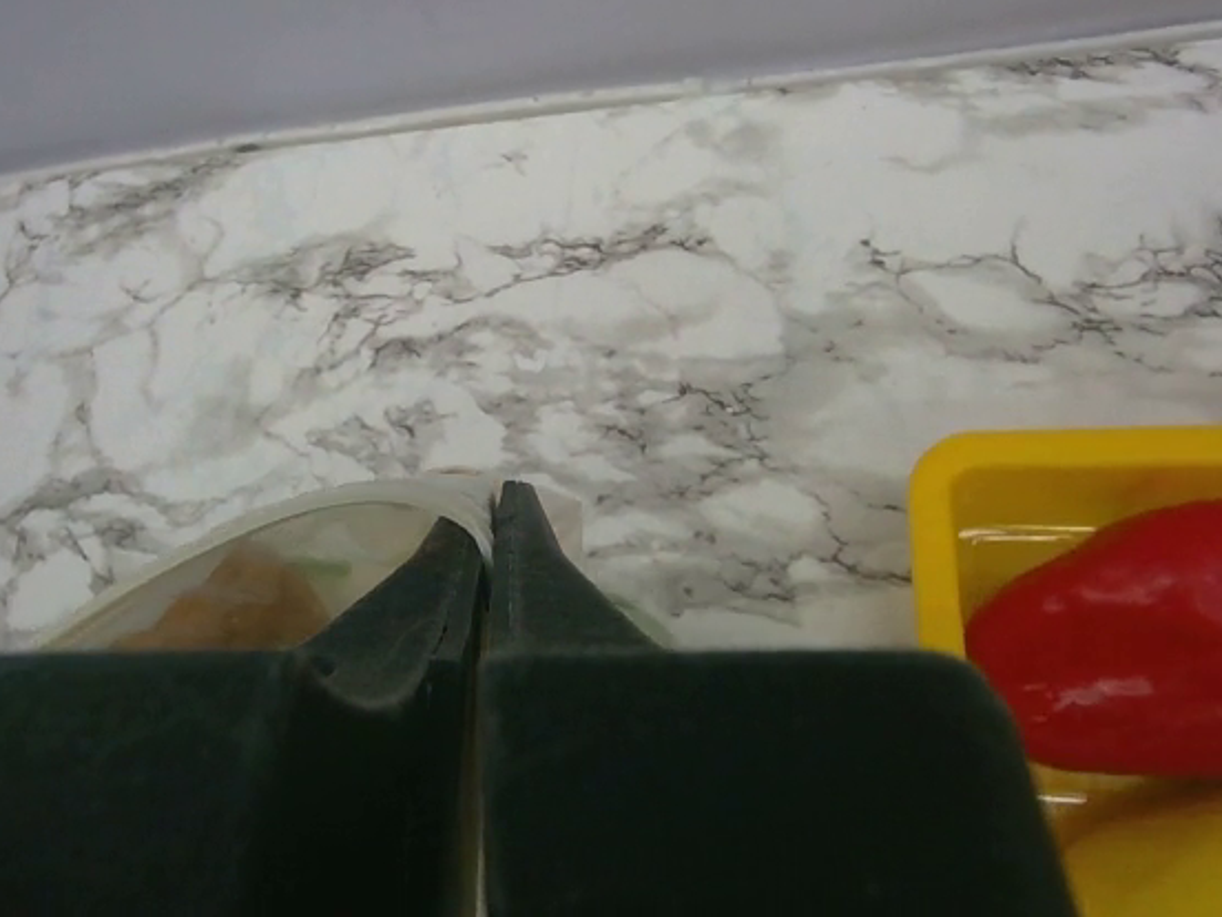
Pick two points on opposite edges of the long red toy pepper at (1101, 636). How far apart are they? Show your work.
Real size ≈ 6.3 cm
Edge pixels: (1101, 530), (1101, 771)
Apparent size = 771 - 530 = 241 px
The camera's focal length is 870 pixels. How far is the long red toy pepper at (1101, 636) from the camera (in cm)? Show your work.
Depth = focal length × real size / apparent size = 870 × 6.3 / 241 = 22.7 cm
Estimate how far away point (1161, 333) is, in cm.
29.8
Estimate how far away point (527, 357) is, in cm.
38.1
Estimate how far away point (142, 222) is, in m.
0.50
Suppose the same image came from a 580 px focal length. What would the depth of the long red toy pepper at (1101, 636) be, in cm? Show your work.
Depth = focal length × real size / apparent size = 580 × 6.3 / 241 = 15.2 cm
